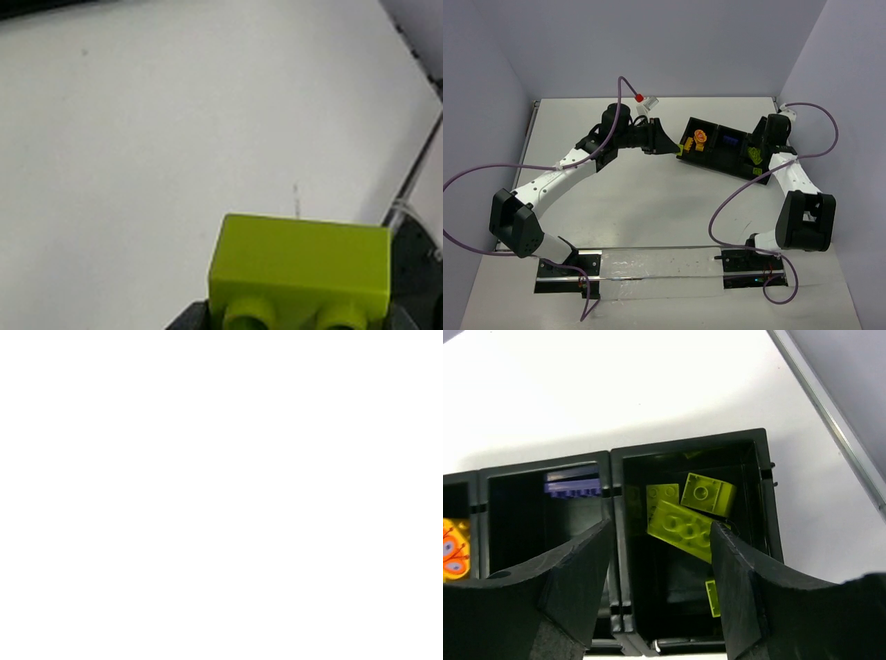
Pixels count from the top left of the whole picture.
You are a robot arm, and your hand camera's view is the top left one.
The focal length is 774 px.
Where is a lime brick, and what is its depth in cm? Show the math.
Position in the image: (300, 313)
Edges: (209, 308), (382, 324)
Span in pixels = sqrt((382 - 209)^2 + (324 - 308)^2) = 174 px
Physical span ≈ 3.0 cm
Depth = focal length * physical span / span in pixels = 774 * 3.0 / 174 = 13.3 cm
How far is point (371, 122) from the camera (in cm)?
63.5
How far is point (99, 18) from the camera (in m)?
0.455
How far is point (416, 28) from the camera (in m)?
0.730
